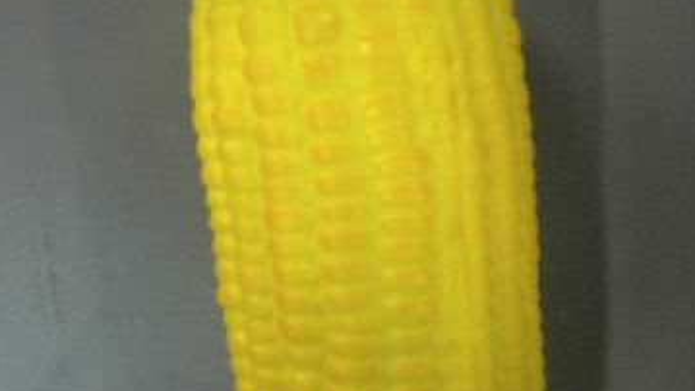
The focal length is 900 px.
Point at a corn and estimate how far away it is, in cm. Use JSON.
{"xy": [362, 95], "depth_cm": 12.6}
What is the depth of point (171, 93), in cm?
16.7
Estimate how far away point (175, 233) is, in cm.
17.3
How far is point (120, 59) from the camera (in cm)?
16.6
